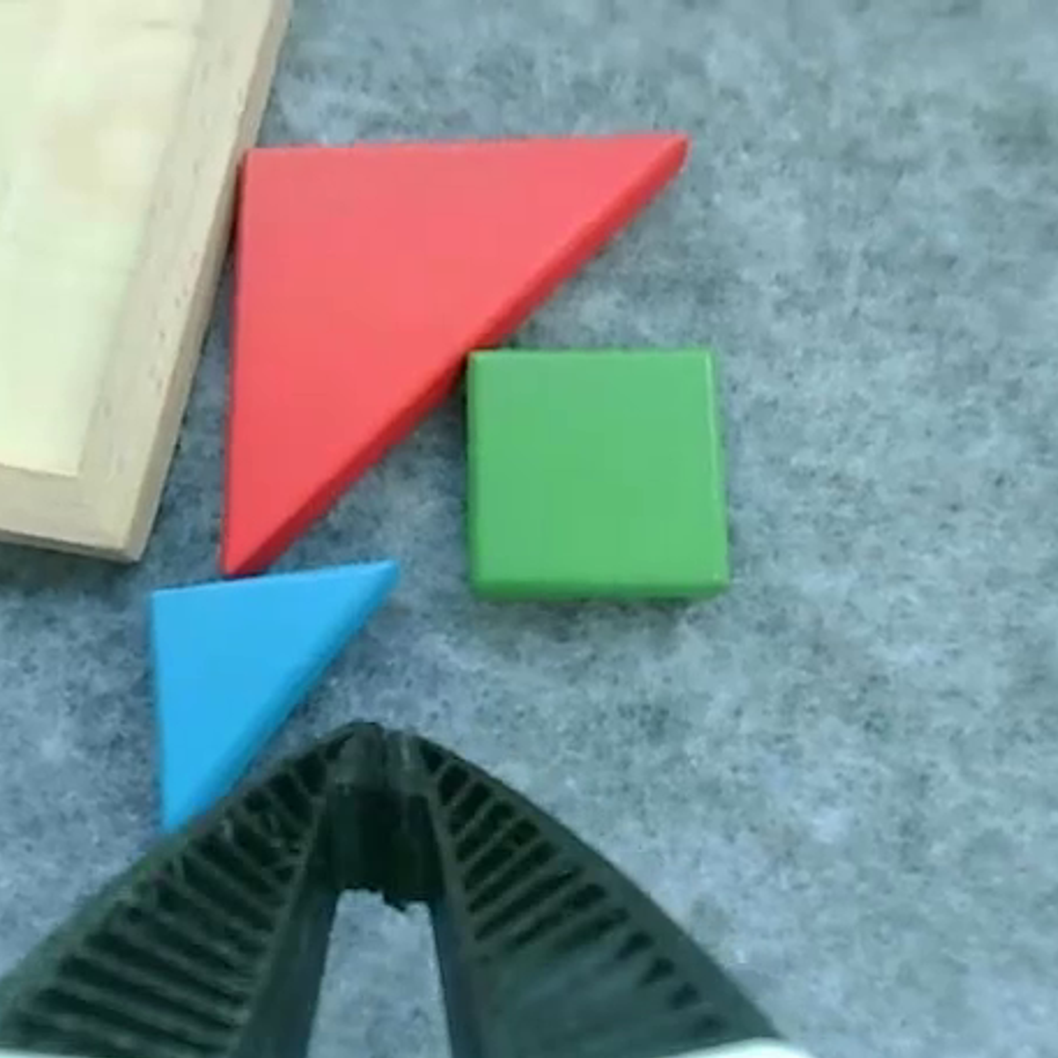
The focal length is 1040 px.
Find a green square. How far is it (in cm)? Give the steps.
Pixel: (596, 471)
Edge pixels: (466, 474), (723, 474)
Apparent size = 723 − 466 = 257 px
Physical size ≈ 3.5 cm
Depth = focal length × physical size / apparent size = 1040 × 3.5 / 257 = 14.2 cm
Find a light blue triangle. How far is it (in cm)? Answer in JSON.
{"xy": [246, 660], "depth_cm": 13.9}
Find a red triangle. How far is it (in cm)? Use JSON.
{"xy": [362, 304], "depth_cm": 15.2}
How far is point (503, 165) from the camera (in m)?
0.16
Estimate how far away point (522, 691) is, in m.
0.15
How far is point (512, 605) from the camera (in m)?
0.15
